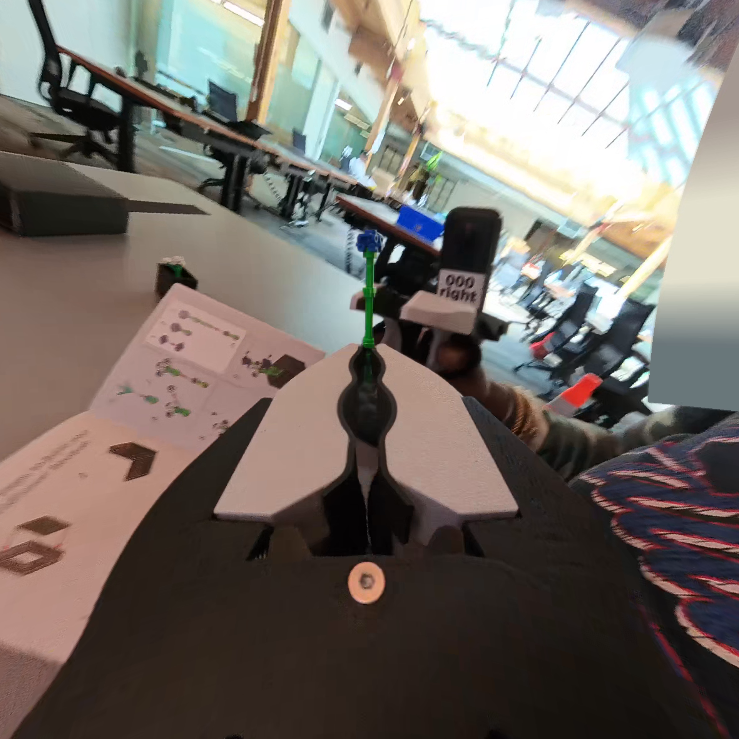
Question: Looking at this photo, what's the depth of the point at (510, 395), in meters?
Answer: Roughly 0.3 meters.

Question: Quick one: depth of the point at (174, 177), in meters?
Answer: Roughly 3.4 meters.

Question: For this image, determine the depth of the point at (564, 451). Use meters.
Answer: Roughly 0.3 meters.

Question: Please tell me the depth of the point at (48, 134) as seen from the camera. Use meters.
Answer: Roughly 2.4 meters.

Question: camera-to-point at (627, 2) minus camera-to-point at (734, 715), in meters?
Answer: Roughly 2.5 meters.

